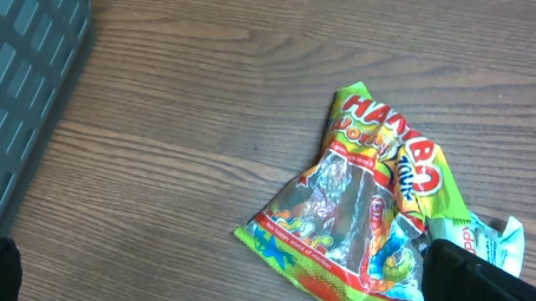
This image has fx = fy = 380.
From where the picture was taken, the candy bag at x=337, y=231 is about 10.5 in away.
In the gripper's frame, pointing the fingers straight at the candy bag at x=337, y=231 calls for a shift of 3.3 in right and 4.4 in down.
